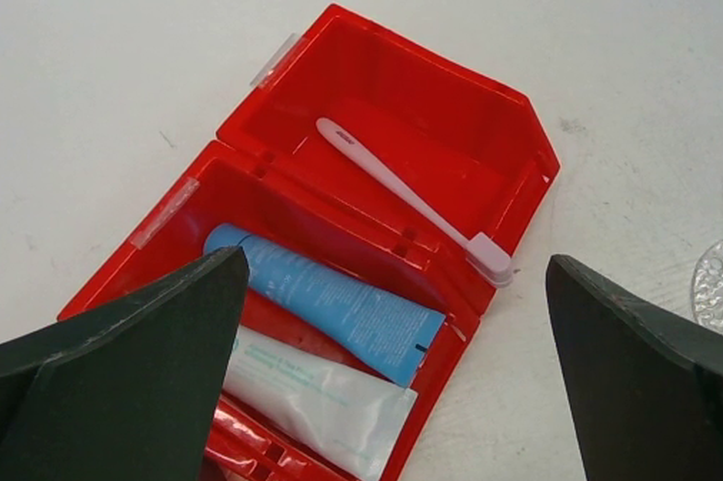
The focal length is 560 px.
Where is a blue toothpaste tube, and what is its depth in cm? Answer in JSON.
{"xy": [389, 330], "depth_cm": 30.3}
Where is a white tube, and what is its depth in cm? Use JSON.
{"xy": [335, 407], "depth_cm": 28.2}
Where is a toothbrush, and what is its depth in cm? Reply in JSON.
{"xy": [490, 259], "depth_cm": 29.7}
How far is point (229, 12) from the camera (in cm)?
45.0
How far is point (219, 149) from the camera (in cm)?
30.0
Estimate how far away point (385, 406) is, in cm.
28.2
